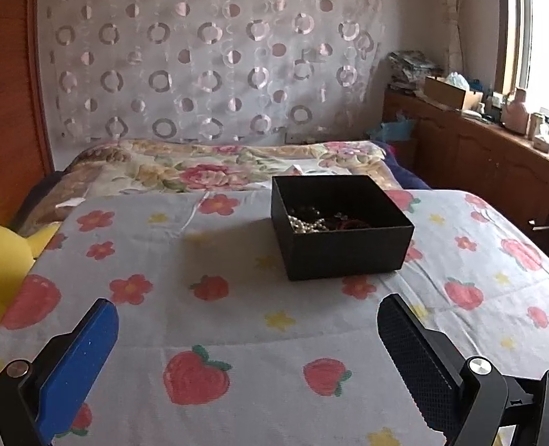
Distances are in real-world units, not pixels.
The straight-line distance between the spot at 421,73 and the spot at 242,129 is 132 centimeters.
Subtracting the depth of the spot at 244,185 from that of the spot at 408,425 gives -94 centimeters.
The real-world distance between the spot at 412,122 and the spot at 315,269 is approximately 192 centimeters.
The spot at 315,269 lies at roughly 31 centimeters from the camera.
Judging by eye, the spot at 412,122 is 189 centimeters from the camera.
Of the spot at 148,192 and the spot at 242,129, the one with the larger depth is the spot at 242,129.
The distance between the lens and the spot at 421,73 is 189 centimeters.
